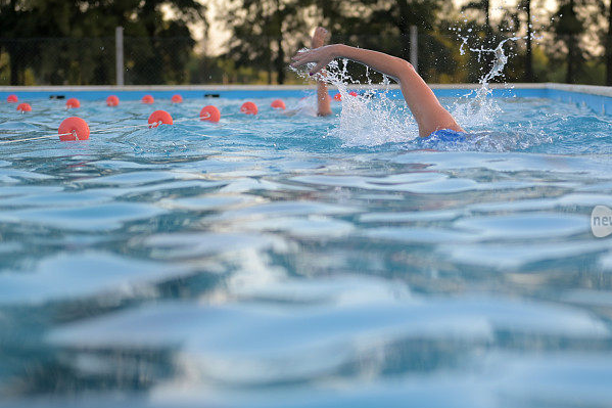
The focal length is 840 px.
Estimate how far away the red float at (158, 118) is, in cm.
788.3
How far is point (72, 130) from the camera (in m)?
6.375
